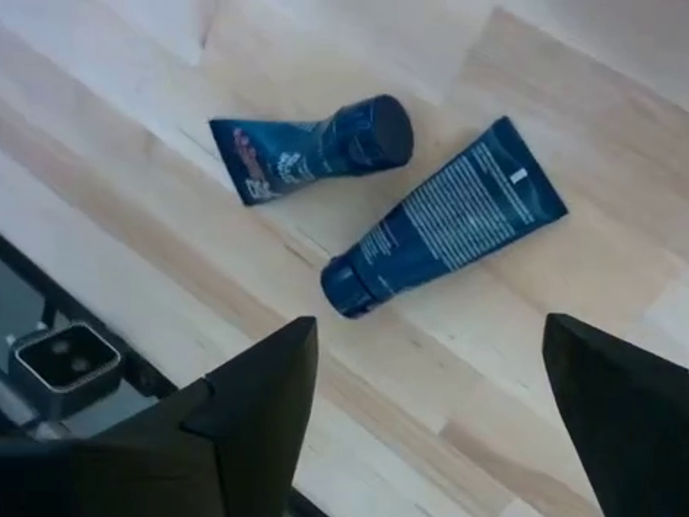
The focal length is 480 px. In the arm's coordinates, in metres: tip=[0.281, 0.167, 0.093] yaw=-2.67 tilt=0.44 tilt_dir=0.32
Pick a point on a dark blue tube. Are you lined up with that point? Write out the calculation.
Dark blue tube: at (488, 199)
Spot straight below the gripper: (526, 240)
Offset right in the picture ~ -0.016 m
Offset up in the picture ~ 0.017 m
Picture right, in the arm's axes = (cos(yaw), sin(yaw)) = (cos(-2.67), sin(-2.67)) = (-0.891, -0.454)
Picture up, in the arm's axes = (-sin(yaw), cos(yaw)) = (0.454, -0.891)
Move = offset right * picture right + offset up * picture up = -0.016 * (-0.891, -0.454) + 0.017 * (0.454, -0.891) = (0.022, -0.008) m
Target = tip + move = (0.281, 0.167) + (0.022, -0.008) = (0.303, 0.159) m
Distance to move = sqrt(0.022**2 + (-0.008)**2) = 0.023 m
Lined up (within 0.02 m)? 0.023 >= 0.02, so no
